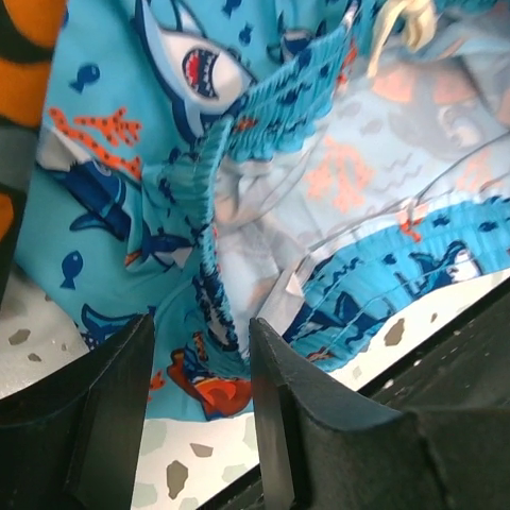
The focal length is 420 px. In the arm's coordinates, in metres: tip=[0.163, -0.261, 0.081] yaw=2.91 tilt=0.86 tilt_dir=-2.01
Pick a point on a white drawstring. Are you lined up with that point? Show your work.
White drawstring: at (421, 32)
Where the gripper would land if it went straight down: (180, 309)
Gap right in the picture ≈ 0.121 m
Gap up in the picture ≈ 0.143 m
Picture right, in the arm's axes = (cos(yaw), sin(yaw)) = (cos(2.91), sin(2.91)) = (-0.973, 0.230)
Picture up, in the arm's axes = (-sin(yaw), cos(yaw)) = (-0.230, -0.973)
Move = gap right × picture right + gap up × picture up = 0.121 × (-0.973, 0.230) + 0.143 × (-0.230, -0.973) = (-0.151, -0.111) m
Target = tip + move = (0.163, -0.261) + (-0.151, -0.111) = (0.012, -0.372) m
Length of the move = √((-0.151)² + (-0.111)²) = 0.187 m
Lined up (within 0.02 m)? 0.187 ≥ 0.02, so no
